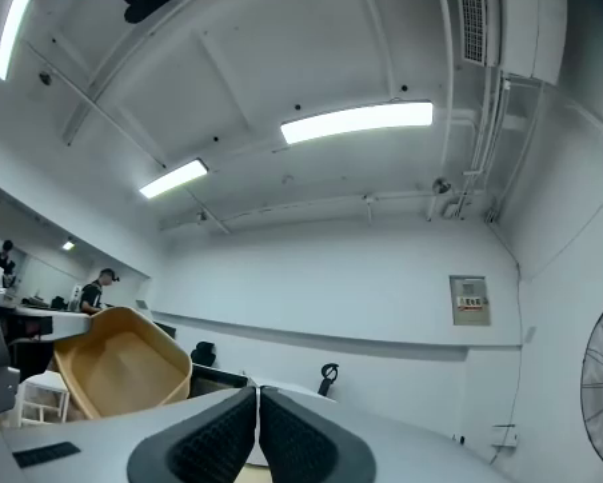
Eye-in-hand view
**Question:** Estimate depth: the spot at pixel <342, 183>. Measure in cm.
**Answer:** 274.6 cm

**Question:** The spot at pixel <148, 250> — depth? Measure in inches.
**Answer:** 136.1 in

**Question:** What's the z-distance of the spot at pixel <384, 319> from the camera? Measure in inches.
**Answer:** 81.8 in

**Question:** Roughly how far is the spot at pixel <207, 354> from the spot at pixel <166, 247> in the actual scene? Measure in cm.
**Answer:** 272.2 cm

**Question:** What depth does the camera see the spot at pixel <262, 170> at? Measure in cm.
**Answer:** 272.8 cm

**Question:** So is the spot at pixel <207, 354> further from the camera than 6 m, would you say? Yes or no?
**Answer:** no

